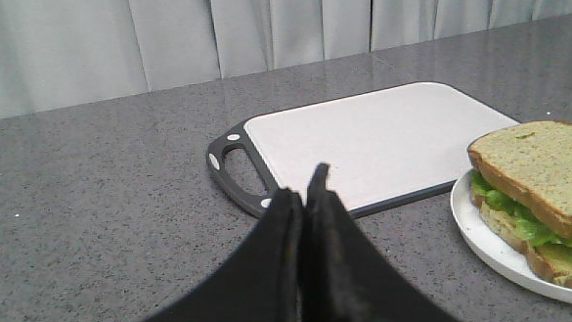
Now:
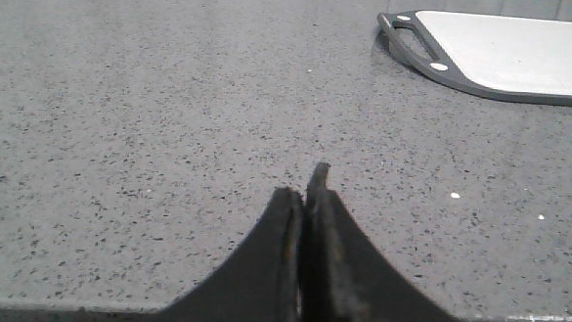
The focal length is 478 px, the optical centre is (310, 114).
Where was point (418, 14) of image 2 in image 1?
[246, 125]
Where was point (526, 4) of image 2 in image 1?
[341, 71]
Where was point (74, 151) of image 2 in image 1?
out of view
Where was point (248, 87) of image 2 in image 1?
[86, 307]
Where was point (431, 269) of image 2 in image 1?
out of view
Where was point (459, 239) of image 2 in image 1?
out of view
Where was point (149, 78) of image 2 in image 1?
out of view
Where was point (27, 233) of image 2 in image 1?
out of view
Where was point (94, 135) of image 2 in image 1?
out of view
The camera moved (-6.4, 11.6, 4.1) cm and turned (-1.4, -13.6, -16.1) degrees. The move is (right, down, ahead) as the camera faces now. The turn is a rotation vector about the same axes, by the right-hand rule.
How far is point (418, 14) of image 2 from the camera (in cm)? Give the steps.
In image 1: (246, 125)
Lens distortion: small
Without the rotation = (246, 125) rotated by (1.4, 13.6, 16.1) degrees = (360, 111)
Shift in y = 111 - 14 = 97 px
Pixels from centre = 111 - 114 = -3 px
Depth = (focal length * move down - pixels from centre * move ahead) / shift = (478 * 11.6 - (-3) * 4.1) / 97 = (5544.8 - (-12.3)) / 97 = 5557.1 / 97 = 57.3 cm
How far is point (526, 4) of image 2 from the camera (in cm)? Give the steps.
In image 1: (341, 71)
Lens distortion: small
Without the rotation = (341, 71) rotated by (1.4, 13.6, 16.1) degrees = (471, 84)
Shift in y = 84 - 4 = 80 px
Pixels from centre = 84 - 114 = -30 px
Depth = (focal length * move down - pixels from centre * move ahead) / shift = (478 * 11.6 - (-30) * 4.1) / 80 = (5544.8 - (-123)) / 80 = 5667.8 / 80 = 70.8 cm
